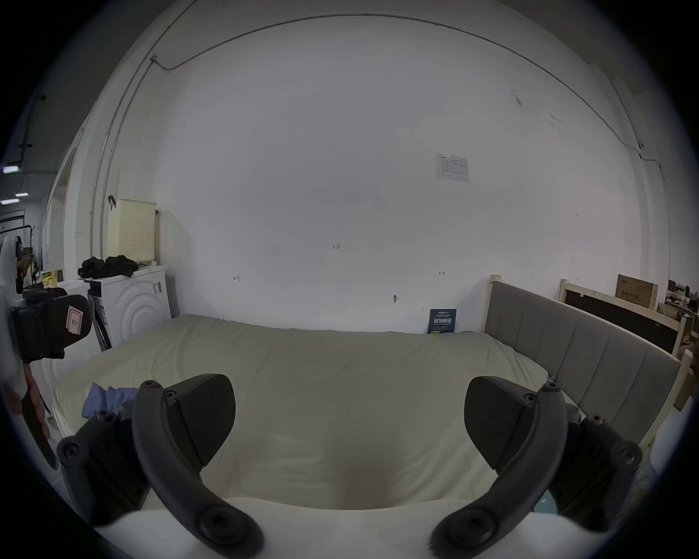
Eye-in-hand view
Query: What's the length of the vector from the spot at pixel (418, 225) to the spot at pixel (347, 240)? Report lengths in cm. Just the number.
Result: 41.3
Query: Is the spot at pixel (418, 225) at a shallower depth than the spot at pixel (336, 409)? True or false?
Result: False.
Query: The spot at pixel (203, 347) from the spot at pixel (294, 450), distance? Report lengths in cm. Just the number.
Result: 68.8
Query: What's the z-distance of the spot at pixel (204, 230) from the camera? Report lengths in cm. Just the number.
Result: 115.5
